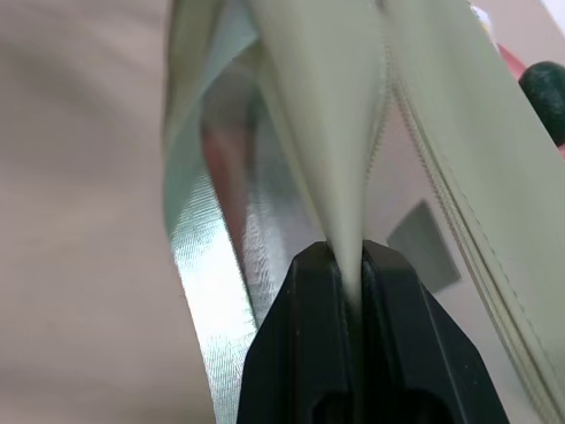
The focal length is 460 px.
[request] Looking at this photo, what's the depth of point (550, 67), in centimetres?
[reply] Approximately 43.8 cm.
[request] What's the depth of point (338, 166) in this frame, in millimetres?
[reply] Approximately 84 mm.
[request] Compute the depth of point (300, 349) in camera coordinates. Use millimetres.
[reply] Approximately 63 mm.
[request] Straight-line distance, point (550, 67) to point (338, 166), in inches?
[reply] Approximately 18.0 in.
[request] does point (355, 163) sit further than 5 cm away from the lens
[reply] Yes.
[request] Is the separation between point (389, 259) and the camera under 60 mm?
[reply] No.
